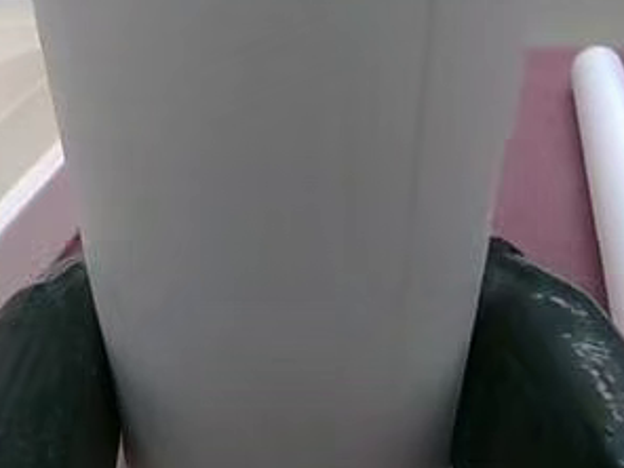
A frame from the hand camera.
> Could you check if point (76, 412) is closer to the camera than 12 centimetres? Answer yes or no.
yes
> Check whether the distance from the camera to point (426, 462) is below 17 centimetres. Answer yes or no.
yes
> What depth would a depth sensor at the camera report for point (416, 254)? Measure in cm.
6.6 centimetres
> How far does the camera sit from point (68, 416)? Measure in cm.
6.6 centimetres
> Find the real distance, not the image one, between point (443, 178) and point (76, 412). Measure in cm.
3.4 centimetres
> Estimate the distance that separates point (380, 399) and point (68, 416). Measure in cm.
2.6 centimetres
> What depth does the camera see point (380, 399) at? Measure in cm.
7.3 centimetres
